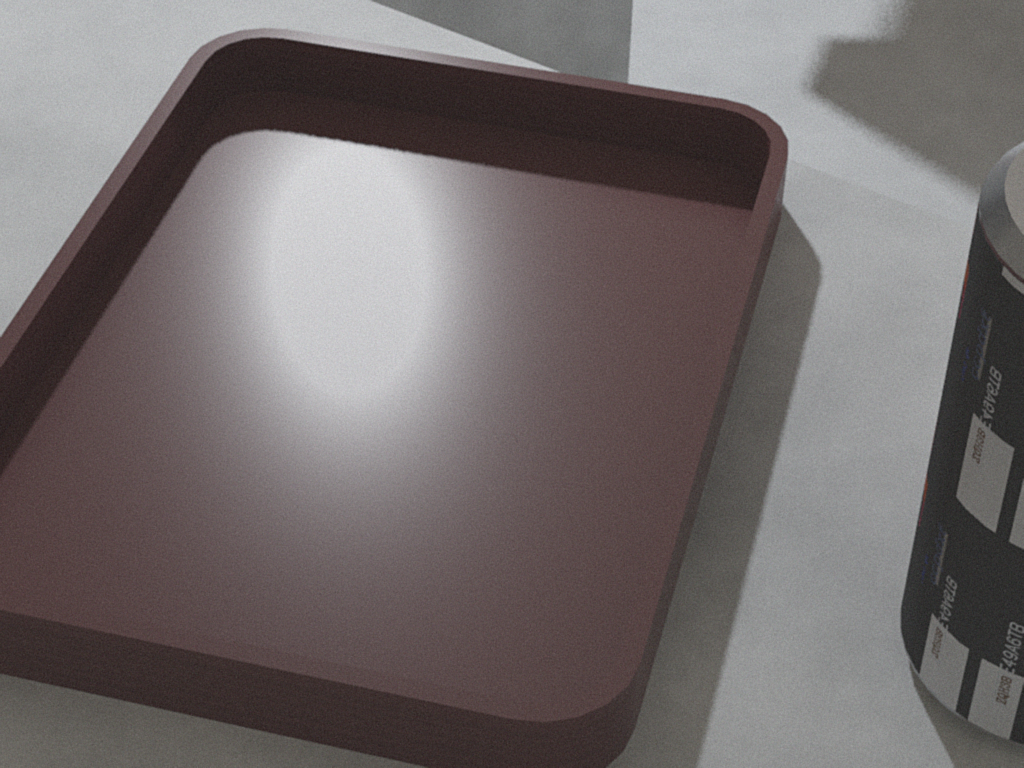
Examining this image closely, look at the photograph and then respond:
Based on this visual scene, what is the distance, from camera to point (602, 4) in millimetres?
900

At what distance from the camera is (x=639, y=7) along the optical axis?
102.3 cm

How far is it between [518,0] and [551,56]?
0.03 metres

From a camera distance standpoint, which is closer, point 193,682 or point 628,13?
point 193,682

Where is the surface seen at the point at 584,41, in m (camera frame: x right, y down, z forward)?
(0.030, -0.140, 0.908)

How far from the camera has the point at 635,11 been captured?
1020 mm

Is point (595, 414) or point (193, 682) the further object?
point (595, 414)

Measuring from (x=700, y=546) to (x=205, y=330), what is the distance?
0.14 m

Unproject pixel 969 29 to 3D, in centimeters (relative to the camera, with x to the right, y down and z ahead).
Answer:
(20.8, -16.1, 101.3)

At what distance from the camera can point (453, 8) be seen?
87.2 centimetres

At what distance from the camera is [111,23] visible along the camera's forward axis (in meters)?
0.68

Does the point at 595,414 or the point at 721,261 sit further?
the point at 721,261

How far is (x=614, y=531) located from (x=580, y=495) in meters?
0.01

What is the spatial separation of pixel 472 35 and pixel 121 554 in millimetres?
425

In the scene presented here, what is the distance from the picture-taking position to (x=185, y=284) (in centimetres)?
57.8

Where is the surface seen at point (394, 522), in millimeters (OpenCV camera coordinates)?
(-27, 32, 513)

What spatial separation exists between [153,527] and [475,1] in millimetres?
412

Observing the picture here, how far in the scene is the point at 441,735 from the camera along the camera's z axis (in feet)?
1.50

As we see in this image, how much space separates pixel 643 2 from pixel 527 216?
0.45 meters

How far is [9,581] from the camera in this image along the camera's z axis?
1.633 ft

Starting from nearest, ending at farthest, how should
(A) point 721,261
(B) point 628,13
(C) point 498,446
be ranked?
(C) point 498,446 < (A) point 721,261 < (B) point 628,13

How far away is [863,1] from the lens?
3.378ft

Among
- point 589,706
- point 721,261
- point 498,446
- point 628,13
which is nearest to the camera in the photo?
point 589,706
